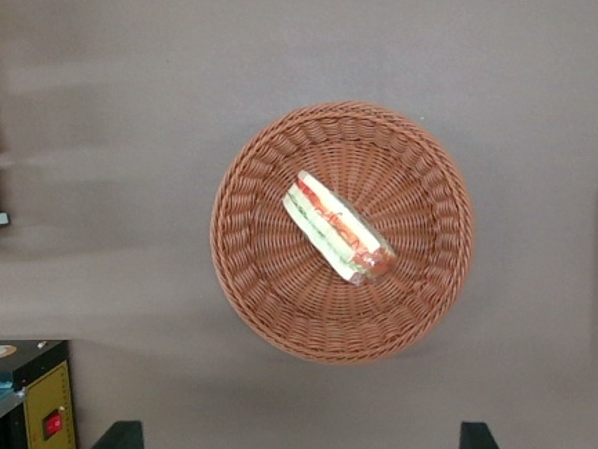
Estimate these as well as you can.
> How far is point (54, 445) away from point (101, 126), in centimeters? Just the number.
36.6
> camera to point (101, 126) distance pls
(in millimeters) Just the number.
627
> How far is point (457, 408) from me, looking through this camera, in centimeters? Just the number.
63.7
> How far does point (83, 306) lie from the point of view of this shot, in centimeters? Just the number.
65.1
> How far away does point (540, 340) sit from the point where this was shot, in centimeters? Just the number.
61.5
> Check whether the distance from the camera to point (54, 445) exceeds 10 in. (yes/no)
Yes.
